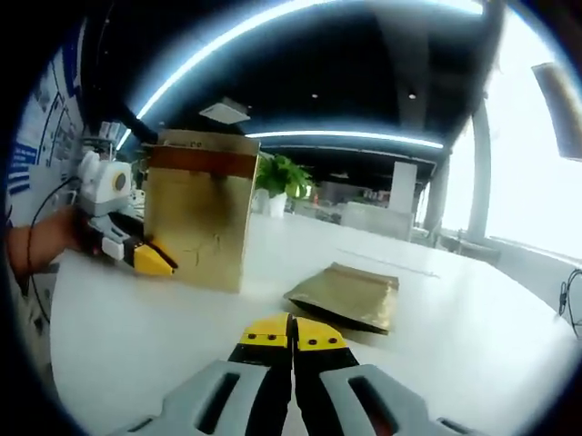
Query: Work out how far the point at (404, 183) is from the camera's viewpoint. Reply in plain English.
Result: The camera depth at the point at (404, 183) is 433 centimeters.
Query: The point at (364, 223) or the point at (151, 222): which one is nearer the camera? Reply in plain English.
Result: Weighing the point at (364, 223) against the point at (151, 222) for camera distance, the nearer is the point at (151, 222).
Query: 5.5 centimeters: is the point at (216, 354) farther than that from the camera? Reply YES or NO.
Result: YES
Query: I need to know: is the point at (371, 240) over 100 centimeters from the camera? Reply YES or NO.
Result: NO
